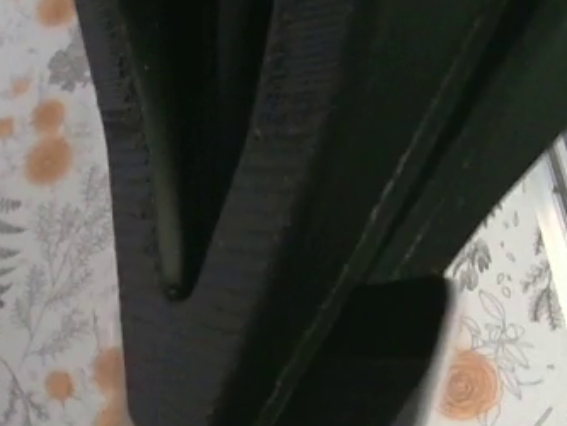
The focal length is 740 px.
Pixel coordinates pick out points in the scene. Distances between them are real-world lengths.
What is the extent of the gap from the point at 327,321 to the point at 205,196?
2.0cm

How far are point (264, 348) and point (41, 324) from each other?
0.458 metres

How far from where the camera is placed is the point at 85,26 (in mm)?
86

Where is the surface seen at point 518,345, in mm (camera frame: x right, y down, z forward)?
(128, 74, 424)

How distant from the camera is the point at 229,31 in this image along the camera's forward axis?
90 mm

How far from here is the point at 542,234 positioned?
1.473 feet

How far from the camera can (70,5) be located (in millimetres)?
605

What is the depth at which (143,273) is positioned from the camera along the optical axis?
0.076m

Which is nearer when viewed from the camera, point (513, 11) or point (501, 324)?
point (513, 11)

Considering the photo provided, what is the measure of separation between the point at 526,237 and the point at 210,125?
0.395 m

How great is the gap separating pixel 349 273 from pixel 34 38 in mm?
591

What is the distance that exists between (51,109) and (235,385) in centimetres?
53.7

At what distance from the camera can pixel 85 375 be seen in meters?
0.466

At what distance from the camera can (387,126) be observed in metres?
0.060

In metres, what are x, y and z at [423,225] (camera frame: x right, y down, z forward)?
(0.012, 0.001, 0.068)

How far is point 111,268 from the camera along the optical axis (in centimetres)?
49.5

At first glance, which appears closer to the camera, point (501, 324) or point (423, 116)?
point (423, 116)

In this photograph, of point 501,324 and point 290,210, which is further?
point 501,324

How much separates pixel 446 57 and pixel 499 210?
1.365 ft

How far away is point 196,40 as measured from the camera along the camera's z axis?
0.086 meters

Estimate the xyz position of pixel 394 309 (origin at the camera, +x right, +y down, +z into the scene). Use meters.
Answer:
(0.010, 0.009, 0.069)
